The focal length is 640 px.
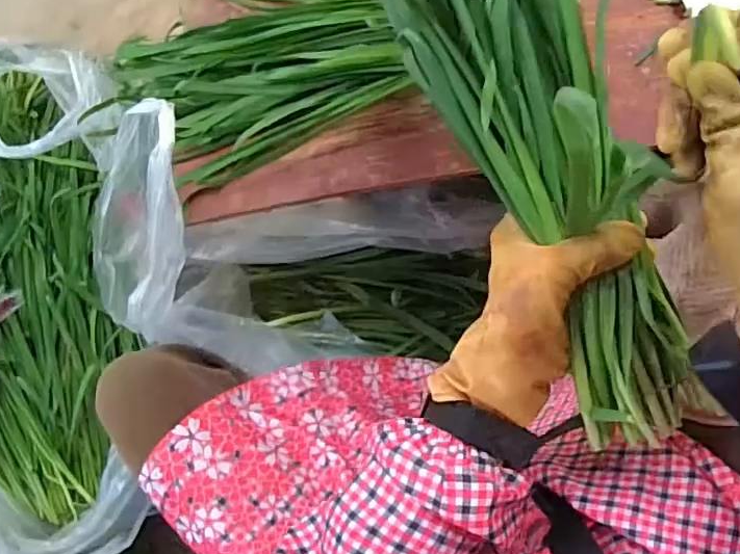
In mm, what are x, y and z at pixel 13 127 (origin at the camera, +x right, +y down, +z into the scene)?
(-473, -184, 716)

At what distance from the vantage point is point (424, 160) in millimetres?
581

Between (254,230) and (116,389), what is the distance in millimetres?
255

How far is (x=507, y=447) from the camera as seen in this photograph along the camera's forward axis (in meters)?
0.361

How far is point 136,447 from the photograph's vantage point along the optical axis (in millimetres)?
492

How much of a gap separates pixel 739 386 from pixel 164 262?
457 mm

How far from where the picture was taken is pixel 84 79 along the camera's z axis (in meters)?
0.669

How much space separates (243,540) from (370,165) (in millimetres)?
346

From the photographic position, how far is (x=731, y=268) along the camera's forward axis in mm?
230

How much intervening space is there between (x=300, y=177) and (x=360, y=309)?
9.13 inches

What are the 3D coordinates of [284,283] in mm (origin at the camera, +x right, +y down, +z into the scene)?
(-112, 8, 836)

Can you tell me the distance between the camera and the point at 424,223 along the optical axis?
63.3 centimetres

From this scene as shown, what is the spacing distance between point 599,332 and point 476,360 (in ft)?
0.242

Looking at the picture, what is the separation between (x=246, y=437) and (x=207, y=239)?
0.923ft

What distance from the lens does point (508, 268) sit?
0.369m

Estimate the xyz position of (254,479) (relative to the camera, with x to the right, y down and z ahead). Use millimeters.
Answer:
(-95, 154, 475)

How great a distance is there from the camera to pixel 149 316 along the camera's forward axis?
573mm

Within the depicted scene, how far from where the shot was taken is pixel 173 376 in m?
0.526
